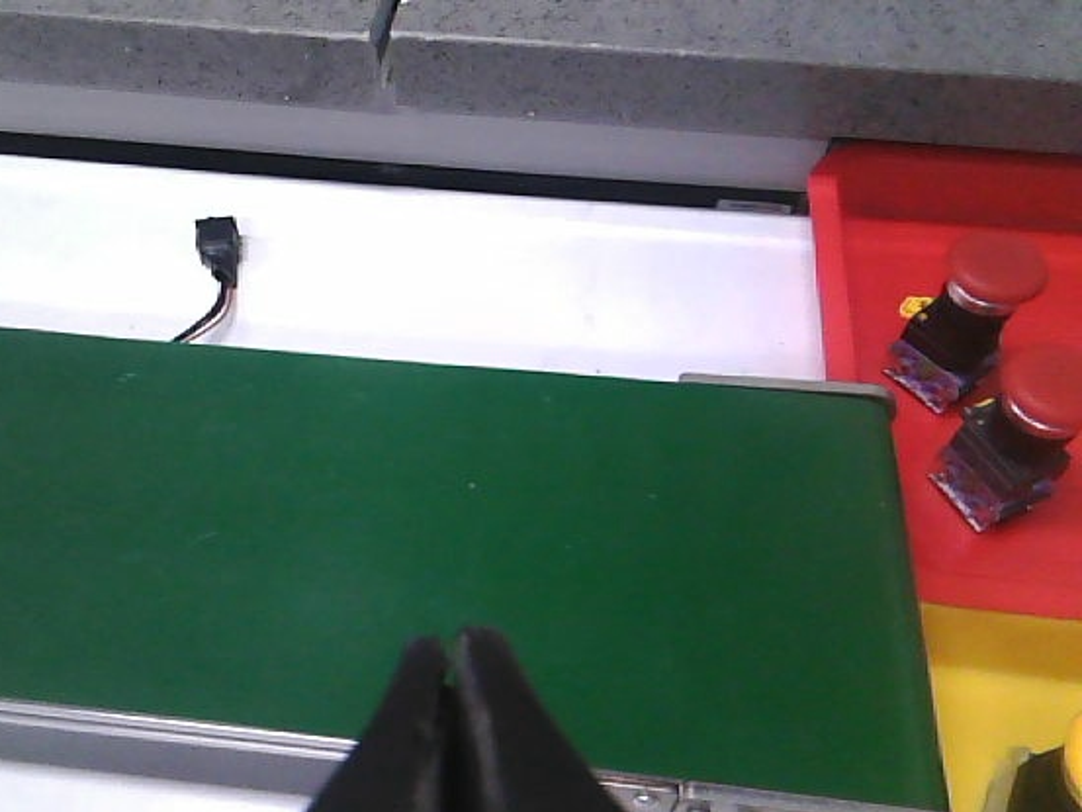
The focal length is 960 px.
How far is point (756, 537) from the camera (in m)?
0.33
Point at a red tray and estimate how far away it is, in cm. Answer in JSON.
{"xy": [893, 204], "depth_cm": 49.8}
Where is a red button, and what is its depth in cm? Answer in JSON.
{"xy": [996, 269], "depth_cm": 38.4}
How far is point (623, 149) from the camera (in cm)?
50.4
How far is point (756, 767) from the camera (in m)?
0.29
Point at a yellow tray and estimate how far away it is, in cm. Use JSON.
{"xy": [1006, 670], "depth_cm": 36.6}
